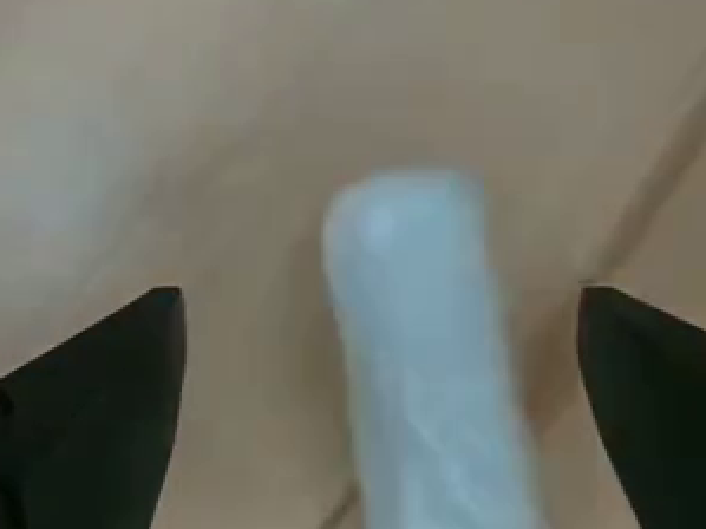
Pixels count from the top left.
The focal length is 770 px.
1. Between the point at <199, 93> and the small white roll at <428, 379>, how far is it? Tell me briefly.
Roughly 63mm.
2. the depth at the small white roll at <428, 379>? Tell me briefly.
Close to 135mm.
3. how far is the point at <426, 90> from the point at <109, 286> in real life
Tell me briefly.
Looks like 66mm.
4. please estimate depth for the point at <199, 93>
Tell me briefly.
Roughly 130mm.
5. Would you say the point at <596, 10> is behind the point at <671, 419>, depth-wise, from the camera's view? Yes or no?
yes
